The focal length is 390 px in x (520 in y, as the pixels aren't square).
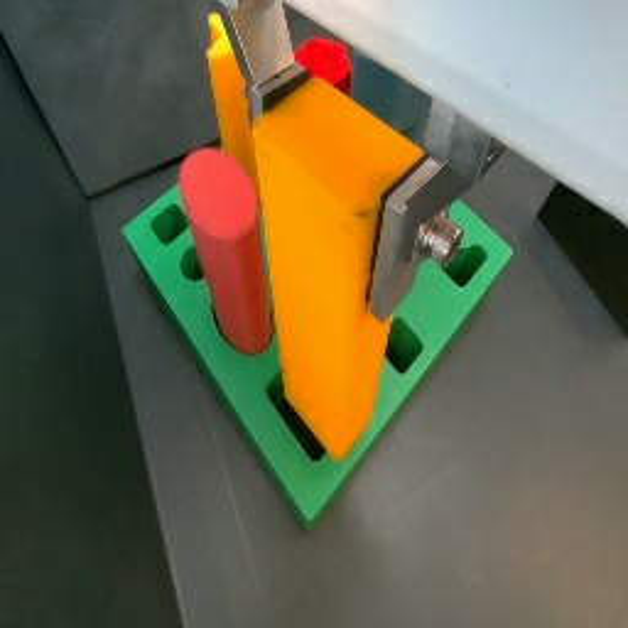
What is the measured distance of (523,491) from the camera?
0.292m

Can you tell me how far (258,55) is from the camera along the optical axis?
0.126 metres

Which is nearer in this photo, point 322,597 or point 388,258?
point 388,258

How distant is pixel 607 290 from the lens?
0.346 m

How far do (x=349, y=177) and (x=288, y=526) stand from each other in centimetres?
22.2

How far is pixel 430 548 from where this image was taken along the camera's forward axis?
0.276m

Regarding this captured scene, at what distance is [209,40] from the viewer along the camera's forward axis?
1.291 ft

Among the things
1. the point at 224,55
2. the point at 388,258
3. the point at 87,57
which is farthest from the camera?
the point at 87,57

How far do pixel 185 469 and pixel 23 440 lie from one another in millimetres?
114

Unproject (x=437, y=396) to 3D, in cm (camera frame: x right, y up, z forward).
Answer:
(10.9, -5.0, 31.9)

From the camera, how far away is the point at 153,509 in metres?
0.281

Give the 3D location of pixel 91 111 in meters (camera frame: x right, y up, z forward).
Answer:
(-0.210, 0.150, 0.372)

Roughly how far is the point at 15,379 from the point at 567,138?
0.862ft

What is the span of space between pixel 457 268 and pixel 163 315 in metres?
0.262

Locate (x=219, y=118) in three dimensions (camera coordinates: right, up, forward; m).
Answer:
(-0.062, 0.106, 0.273)

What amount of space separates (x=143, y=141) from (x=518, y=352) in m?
0.392

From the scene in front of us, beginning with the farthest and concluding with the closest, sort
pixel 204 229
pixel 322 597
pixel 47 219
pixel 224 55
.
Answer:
pixel 47 219 → pixel 322 597 → pixel 224 55 → pixel 204 229

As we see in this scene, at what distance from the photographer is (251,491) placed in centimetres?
28.9

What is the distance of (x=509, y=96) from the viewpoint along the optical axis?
0.066m

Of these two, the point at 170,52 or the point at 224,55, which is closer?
the point at 224,55

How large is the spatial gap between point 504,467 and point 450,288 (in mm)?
113

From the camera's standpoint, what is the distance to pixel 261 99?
0.429 ft

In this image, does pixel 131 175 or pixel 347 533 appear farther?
pixel 131 175
